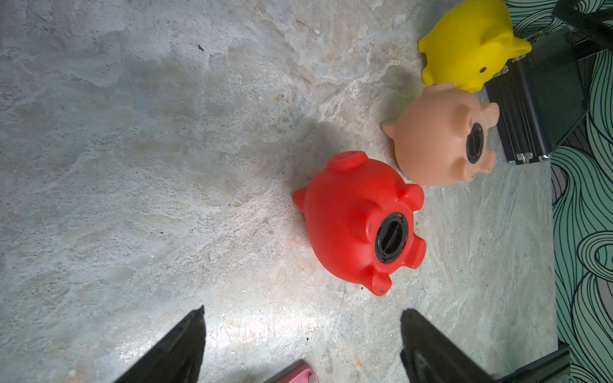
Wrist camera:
1. With two side-by-side cameras at this spot, which would have the smaller pixel offset between views: the peach pig seen at (440, 143) or the red pig seen at (361, 222)?
[A] the red pig
[B] the peach pig
[B] the peach pig
2. If only the right half of the picture were blacked out, would the peach pig seen at (440, 143) be mostly blacked out too?
[A] yes
[B] no
[A] yes
3. Suppose a sound pulse were emitted from the camera. Which would it hit sooner, the red pig seen at (361, 222) or the peach pig seen at (440, 143)?
[A] the peach pig
[B] the red pig
[B] the red pig
